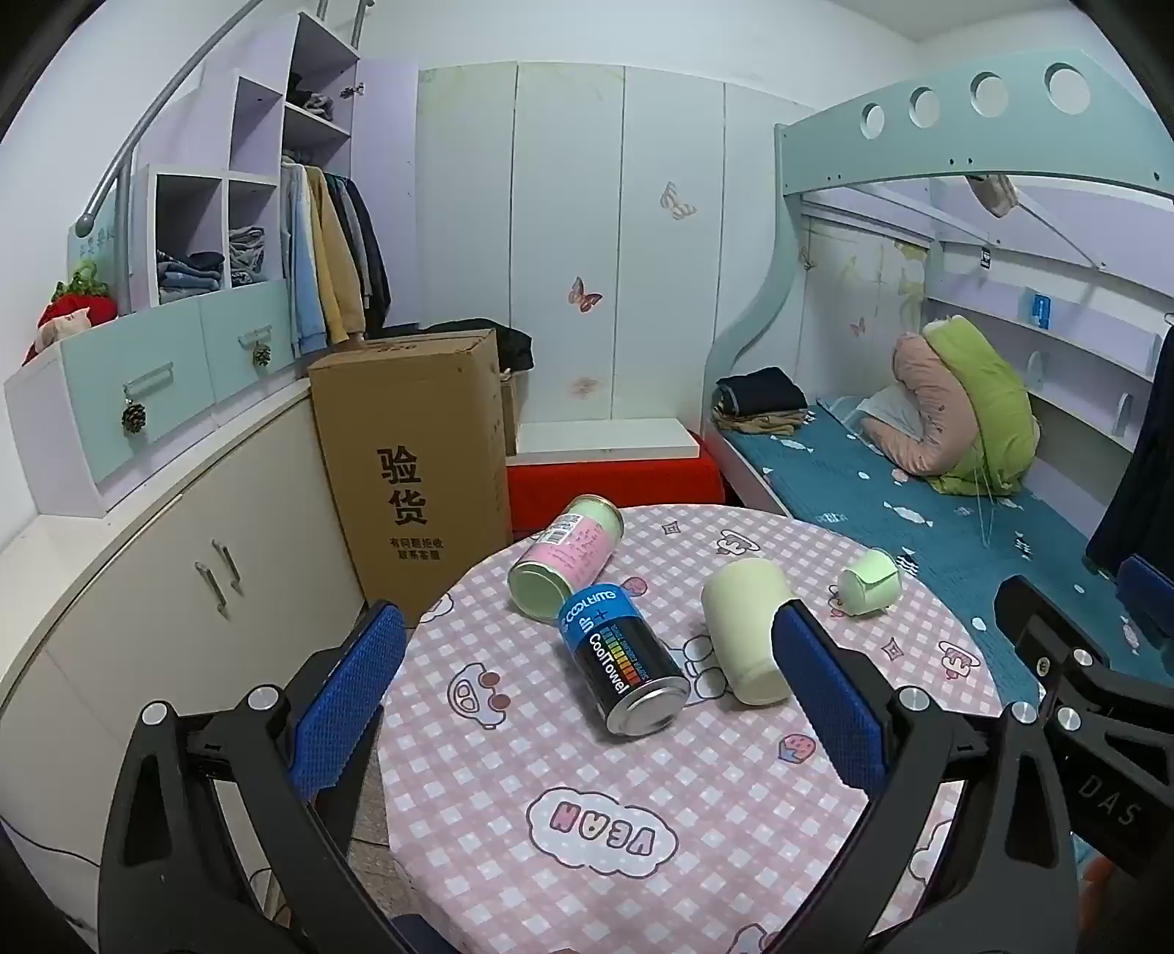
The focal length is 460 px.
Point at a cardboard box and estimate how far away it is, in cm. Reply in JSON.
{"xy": [511, 392], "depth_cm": 143.3}
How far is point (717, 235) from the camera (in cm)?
152.2
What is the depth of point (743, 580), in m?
0.34
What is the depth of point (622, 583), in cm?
46.3
